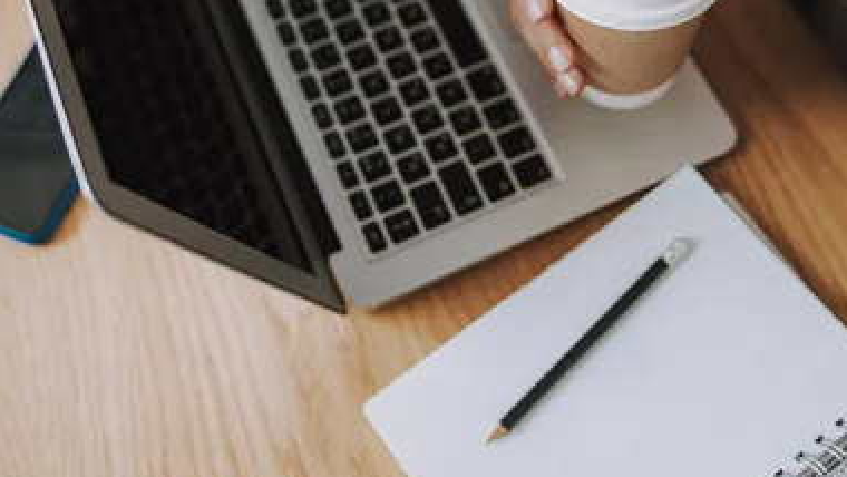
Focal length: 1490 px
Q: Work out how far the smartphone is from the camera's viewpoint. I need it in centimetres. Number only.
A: 70.0
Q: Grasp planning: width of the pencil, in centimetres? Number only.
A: 0.6
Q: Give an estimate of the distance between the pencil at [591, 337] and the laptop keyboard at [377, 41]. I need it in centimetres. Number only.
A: 17.5
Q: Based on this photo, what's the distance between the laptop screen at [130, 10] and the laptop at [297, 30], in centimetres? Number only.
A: 9.3
